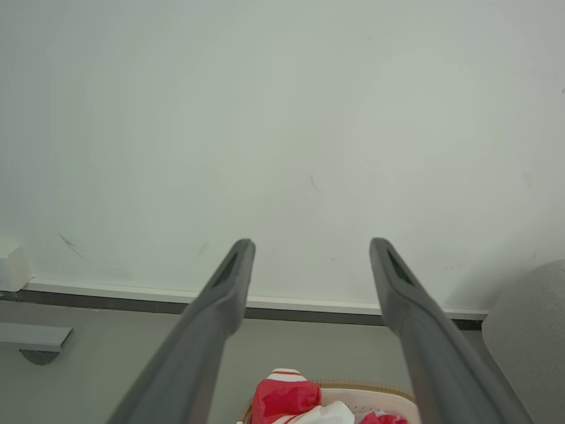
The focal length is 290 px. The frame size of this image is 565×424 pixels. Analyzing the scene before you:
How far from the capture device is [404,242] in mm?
597

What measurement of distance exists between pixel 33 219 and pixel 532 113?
3.121 feet

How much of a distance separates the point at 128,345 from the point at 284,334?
333 mm

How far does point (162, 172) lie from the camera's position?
20.86 inches

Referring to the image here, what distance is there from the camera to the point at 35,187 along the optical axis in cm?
54.6

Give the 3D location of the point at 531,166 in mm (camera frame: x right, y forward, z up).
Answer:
(482, 514, 90)

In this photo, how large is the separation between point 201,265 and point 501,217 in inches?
25.58

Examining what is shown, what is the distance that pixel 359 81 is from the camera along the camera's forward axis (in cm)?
45.6

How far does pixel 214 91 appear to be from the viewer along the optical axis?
1.535ft

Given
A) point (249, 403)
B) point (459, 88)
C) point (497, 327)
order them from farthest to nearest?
point (497, 327) → point (459, 88) → point (249, 403)

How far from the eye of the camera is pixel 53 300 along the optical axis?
0.655m

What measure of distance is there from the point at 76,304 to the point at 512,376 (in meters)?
0.922

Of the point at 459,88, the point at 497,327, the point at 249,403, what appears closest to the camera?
the point at 249,403

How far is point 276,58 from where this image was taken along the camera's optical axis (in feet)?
1.457

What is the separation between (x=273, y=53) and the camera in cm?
44.1

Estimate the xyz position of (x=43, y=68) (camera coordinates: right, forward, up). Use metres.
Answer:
(-0.365, 0.457, 0.220)

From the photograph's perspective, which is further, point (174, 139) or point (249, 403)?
point (174, 139)

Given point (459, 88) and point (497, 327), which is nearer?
point (459, 88)

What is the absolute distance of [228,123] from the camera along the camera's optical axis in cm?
48.9

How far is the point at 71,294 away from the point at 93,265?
0.100m

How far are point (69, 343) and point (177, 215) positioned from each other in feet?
1.155

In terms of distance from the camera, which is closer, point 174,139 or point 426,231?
point 174,139

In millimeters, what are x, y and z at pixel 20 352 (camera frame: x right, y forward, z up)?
(-490, 536, -262)
